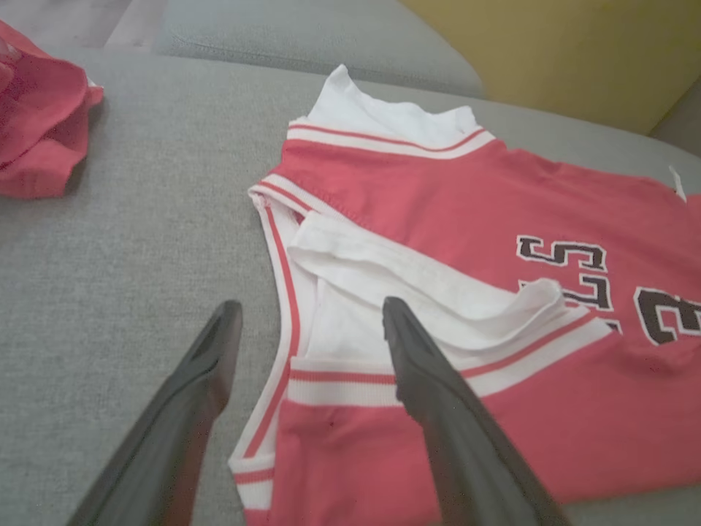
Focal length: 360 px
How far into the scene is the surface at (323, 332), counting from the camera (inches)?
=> 6.0
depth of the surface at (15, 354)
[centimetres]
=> 11.6
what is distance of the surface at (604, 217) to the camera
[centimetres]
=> 27.4
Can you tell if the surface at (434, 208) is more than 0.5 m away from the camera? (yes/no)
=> no
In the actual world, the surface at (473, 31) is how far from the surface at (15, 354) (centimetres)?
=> 89.0
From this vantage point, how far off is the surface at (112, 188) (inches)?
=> 7.0
